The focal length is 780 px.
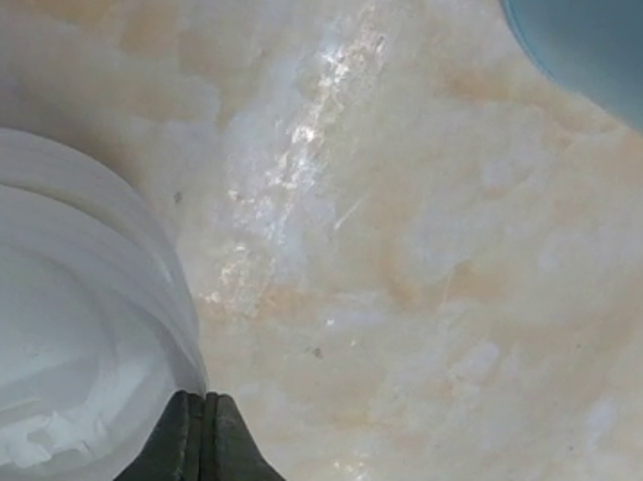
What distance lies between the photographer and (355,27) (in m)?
0.175

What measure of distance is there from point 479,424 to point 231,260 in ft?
0.380

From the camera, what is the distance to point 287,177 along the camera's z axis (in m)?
0.190

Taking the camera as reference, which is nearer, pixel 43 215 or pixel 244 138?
pixel 43 215

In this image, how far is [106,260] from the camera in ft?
0.474

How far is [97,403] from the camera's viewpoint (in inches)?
6.41

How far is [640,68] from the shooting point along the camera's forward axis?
14.3 centimetres

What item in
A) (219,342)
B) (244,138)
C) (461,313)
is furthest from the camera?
(461,313)

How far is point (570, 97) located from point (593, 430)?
136 mm

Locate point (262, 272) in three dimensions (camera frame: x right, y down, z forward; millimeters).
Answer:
(-16, 9, 202)

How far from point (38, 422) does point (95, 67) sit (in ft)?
0.256

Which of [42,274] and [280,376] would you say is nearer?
[42,274]

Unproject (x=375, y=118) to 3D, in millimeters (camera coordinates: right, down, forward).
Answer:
(12, -28, 189)

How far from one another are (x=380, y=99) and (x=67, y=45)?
0.237ft

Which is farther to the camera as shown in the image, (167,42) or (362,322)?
(362,322)

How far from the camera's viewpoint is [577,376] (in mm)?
266

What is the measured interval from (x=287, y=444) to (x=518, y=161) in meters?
0.108

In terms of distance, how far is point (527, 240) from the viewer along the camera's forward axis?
0.226 m

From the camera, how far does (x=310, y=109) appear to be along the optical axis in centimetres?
18.2

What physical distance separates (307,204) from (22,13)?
0.080 meters

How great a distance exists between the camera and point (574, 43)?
163 millimetres

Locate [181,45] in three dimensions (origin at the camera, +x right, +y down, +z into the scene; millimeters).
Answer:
(-30, -41, 164)

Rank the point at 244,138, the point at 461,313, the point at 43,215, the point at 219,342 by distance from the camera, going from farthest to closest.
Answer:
the point at 461,313 → the point at 219,342 → the point at 244,138 → the point at 43,215
